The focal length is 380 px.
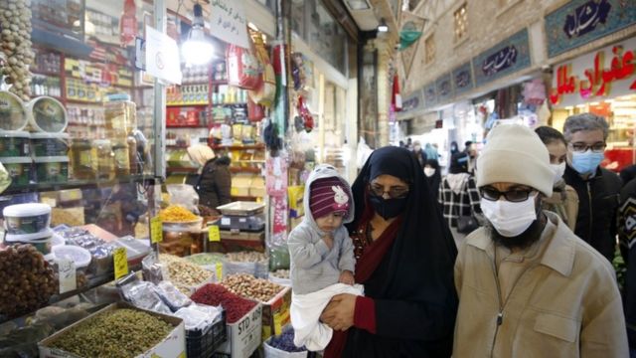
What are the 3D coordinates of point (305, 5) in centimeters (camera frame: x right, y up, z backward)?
(-14, 198, -440)

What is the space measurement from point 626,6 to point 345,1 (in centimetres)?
403

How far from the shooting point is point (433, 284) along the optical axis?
1.50 meters

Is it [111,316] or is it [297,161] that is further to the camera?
[297,161]

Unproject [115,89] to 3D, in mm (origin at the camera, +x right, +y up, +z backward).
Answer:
(-1478, 657, -2814)

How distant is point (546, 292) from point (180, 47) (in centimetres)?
413

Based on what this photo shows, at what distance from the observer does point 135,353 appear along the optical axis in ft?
5.28

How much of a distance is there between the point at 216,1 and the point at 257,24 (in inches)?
25.8

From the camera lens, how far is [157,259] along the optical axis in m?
2.45

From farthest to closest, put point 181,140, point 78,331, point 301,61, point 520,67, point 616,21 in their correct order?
point 520,67
point 181,140
point 616,21
point 301,61
point 78,331

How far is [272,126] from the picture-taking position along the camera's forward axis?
3355mm

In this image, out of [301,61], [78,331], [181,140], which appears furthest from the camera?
[181,140]

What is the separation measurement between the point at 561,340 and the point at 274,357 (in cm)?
184

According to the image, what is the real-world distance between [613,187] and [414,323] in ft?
6.85

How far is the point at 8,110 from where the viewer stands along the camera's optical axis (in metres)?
1.48

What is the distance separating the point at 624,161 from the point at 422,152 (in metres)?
6.00

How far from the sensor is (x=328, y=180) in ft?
5.77

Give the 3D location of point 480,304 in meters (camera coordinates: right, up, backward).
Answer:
(0.57, -0.44, -1.36)

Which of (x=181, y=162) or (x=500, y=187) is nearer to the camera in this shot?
(x=500, y=187)

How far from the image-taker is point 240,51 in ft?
9.92

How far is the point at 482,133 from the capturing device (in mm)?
11883

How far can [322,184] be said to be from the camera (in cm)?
176

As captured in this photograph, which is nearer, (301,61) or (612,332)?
(612,332)
